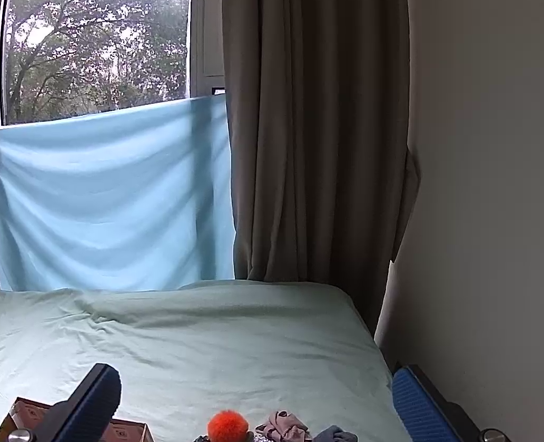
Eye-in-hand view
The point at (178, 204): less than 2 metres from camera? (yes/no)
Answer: Yes.
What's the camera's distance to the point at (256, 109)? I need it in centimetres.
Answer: 87.8 centimetres.
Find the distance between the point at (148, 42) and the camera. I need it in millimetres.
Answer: 1000 millimetres.
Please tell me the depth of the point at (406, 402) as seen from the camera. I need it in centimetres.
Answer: 10.0 centimetres.
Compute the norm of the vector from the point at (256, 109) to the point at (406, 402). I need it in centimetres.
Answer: 87.1 centimetres.
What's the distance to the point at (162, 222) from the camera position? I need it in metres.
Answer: 1.132 metres.
